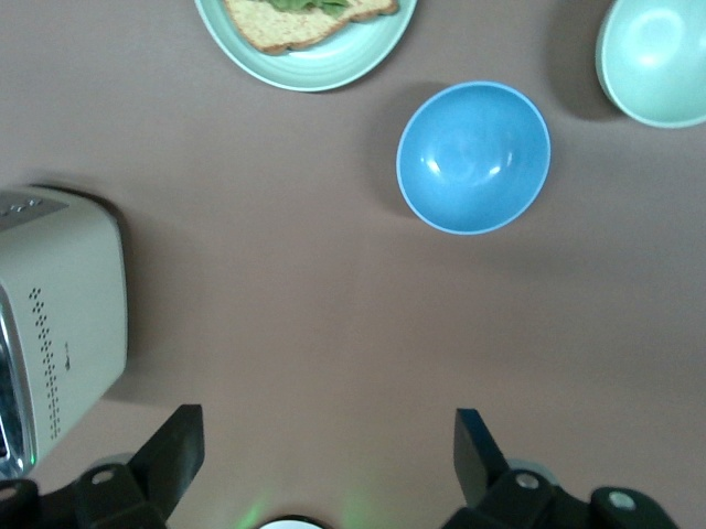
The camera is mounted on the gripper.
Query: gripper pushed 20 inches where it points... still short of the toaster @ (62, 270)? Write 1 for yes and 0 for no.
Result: 0
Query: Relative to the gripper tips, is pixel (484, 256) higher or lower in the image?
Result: Higher
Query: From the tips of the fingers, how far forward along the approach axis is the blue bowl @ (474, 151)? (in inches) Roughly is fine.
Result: Approximately 11 inches
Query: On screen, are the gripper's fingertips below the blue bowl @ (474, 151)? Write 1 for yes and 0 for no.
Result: 1
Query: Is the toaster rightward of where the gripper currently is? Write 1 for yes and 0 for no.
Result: 0
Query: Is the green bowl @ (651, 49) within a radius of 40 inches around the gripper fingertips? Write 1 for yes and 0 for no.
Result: 1
